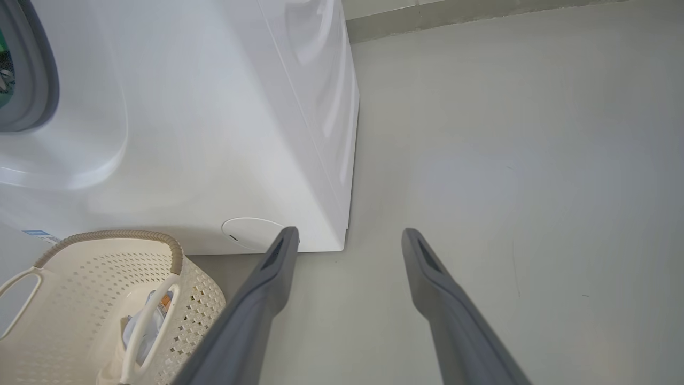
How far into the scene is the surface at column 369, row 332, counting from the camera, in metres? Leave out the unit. 0.324
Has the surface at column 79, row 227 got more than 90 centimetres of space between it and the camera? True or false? False
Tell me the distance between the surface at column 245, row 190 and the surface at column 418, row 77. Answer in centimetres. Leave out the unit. 54.1
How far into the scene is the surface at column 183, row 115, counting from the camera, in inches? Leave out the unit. 7.7
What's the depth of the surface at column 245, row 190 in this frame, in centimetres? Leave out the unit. 26.8
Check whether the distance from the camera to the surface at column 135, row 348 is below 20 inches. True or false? True
